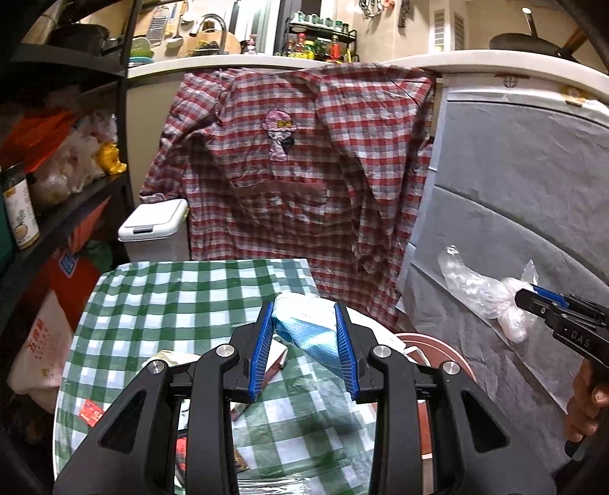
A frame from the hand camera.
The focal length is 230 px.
Out of the green checked table at [160, 305] and the white lidded bin at [154, 224], the one further from the camera is the white lidded bin.
Point [274, 173] is at a depth of 667mm.
Seen from the camera, point [444, 107] lies at a depth of 372mm.
The camera sees the checked shirt at [296, 163] at a depth of 641mm.
From where the picture was taken, point [243, 99] is about 582mm away.
In camera coordinates, point [298, 315] has a depth of 113mm.
